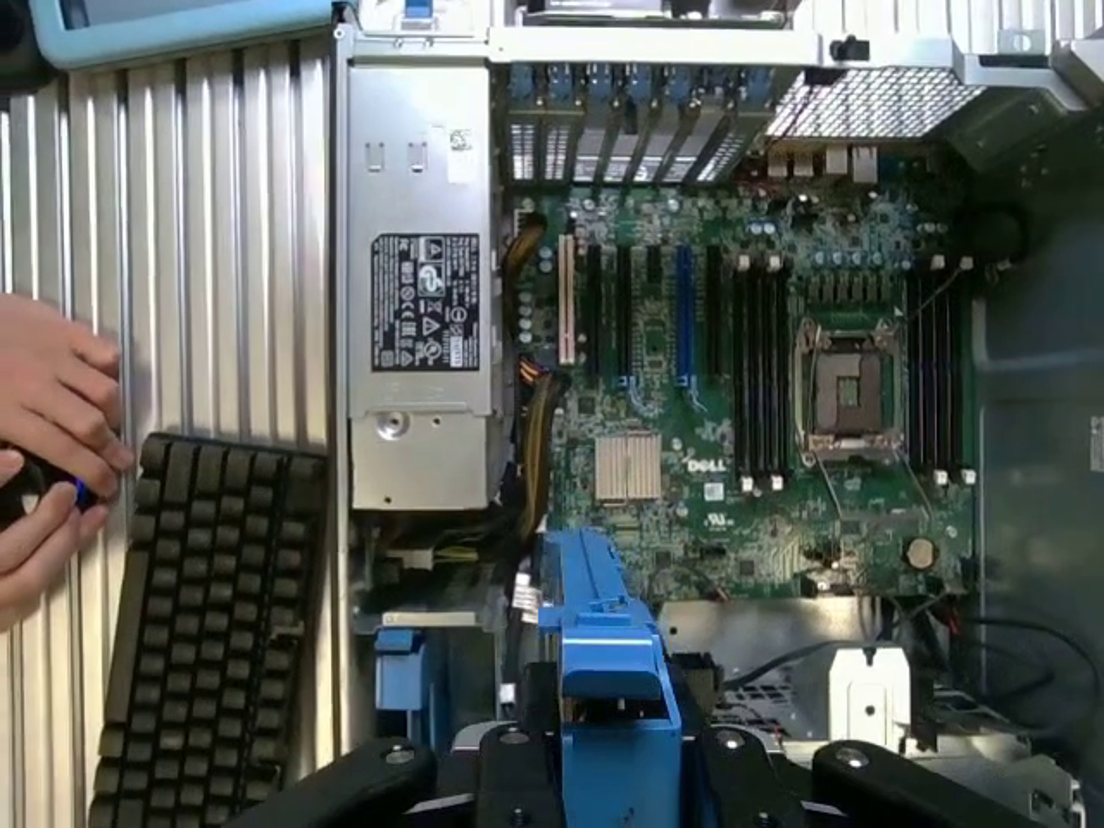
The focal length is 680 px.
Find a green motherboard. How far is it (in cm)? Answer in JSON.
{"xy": [759, 397], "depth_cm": 47.2}
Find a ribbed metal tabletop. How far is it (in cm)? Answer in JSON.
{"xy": [190, 259], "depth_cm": 48.0}
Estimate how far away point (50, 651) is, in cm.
48.2
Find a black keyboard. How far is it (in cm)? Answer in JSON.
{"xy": [207, 639], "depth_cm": 44.8}
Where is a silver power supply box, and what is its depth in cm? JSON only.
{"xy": [414, 294], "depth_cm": 31.8}
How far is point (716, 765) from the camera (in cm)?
9.2
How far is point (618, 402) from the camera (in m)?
0.470
